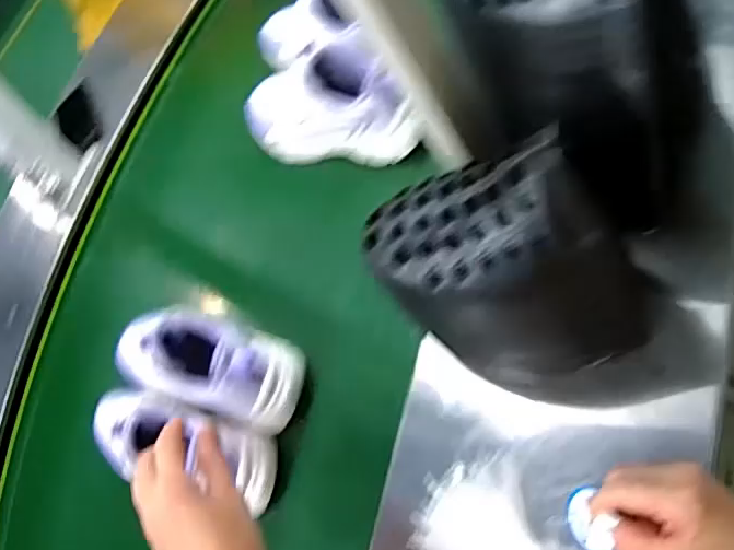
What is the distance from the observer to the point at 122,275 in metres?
0.803

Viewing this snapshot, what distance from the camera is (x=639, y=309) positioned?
0.458m

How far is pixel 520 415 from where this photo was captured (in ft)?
1.593

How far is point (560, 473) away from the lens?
43.8 centimetres

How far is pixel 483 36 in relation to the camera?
407 mm
